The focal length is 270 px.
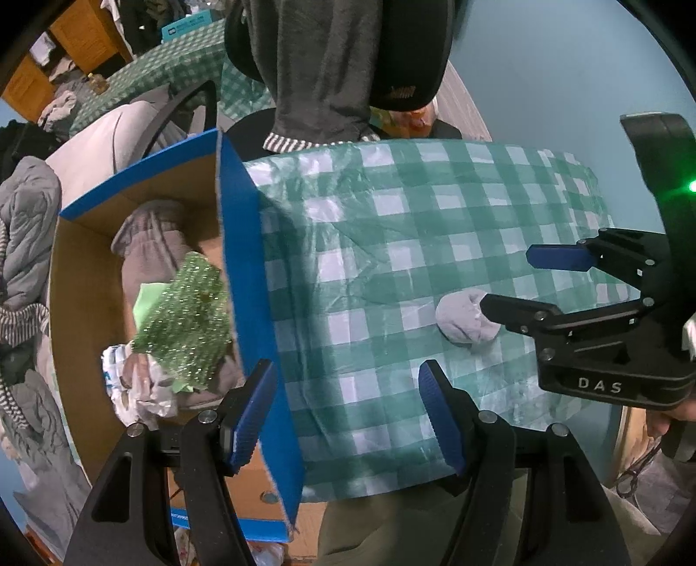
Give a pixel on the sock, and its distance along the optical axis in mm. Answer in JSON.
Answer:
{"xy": [463, 317], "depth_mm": 214}

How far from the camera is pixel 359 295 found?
0.256 meters

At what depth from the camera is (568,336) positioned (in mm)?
88

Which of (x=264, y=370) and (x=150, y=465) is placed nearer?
(x=150, y=465)

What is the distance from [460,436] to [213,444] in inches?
3.01

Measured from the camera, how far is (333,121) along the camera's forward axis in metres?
0.486

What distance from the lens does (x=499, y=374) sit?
0.818 ft

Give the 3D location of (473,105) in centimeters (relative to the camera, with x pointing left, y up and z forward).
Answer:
(-40.8, 60.5, 62.8)

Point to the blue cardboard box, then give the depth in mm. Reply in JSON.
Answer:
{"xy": [244, 270], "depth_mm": 180}

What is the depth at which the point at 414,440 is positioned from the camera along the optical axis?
0.239 m

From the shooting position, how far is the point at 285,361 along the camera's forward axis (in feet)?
0.809

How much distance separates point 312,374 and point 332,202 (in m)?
0.174

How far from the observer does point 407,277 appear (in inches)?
10.21

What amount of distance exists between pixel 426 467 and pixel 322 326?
0.192 meters

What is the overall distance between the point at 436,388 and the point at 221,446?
0.080 meters

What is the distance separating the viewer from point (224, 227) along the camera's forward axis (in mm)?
147

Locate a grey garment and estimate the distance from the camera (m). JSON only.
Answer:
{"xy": [331, 65], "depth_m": 0.371}

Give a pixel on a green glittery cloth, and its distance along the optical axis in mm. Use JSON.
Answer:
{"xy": [187, 314], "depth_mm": 189}

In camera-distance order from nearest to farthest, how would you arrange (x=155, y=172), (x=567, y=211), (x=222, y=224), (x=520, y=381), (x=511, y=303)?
(x=511, y=303), (x=222, y=224), (x=155, y=172), (x=520, y=381), (x=567, y=211)

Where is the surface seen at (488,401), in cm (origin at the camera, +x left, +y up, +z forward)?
(-15.5, -11.8, 24.5)

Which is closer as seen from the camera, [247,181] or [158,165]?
[158,165]
